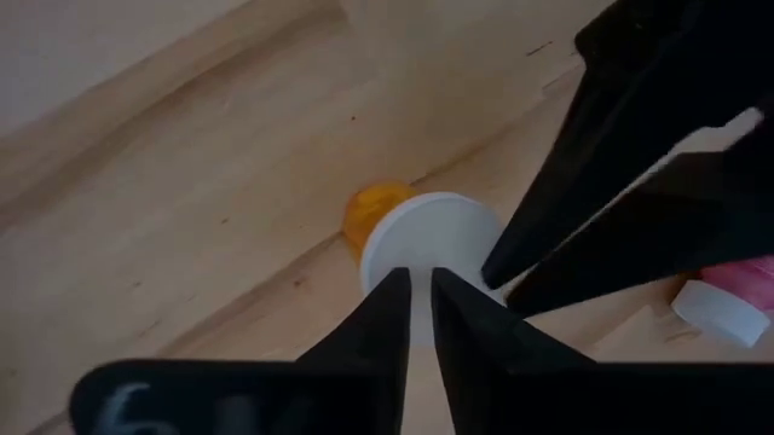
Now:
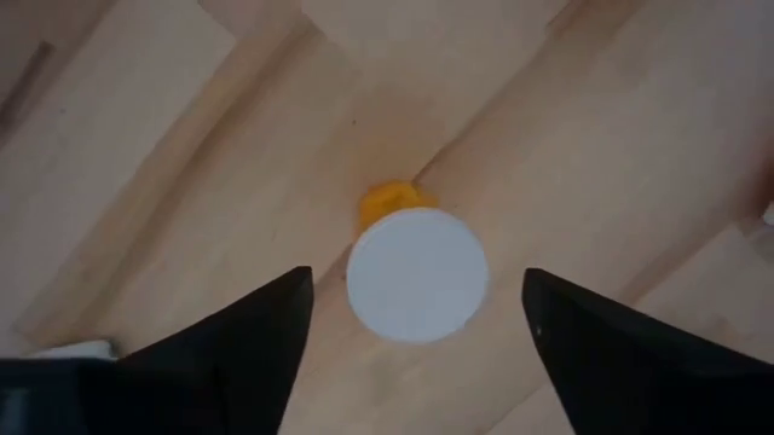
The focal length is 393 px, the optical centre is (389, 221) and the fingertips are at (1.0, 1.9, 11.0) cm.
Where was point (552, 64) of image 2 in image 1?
[545, 119]
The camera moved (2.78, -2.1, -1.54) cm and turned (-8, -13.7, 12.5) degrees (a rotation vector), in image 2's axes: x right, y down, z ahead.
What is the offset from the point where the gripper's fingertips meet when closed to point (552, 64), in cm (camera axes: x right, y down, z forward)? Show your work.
Same point in image 1: (545, 119)
Lens distortion: small
Without the rotation = (545, 119) rotated by (8, 13.7, -12.5) degrees = (641, -11)
Parallax in x = 641 - 552 = 89 px
Pixels from centre = 641 - 389 = 252 px
Depth = (focal length * move right - pixels from centre * move ahead) / parallax = (393 * 2.78 - 252 * (-1.54)) / 89 = (1092.54 - (-388.08)) / 89 = 1480.62 / 89 = 16.6 cm
Right of the camera = (x - centre x) * depth / focal length = (552 - 389) * 16.6 / 393 = 6.9 cm
Down from the camera = (y - centre y) * depth / focal length = (64 - 221) * 16.6 / 393 = -6.6 cm
From the fingertips = (right, down, depth) - fingertips = (6.9, -6.6, 16.6) - (1.0, 1.9, 11.0) = (5.9, -8.5, 5.6) cm
If I closed now, would that point be between the fingertips? no
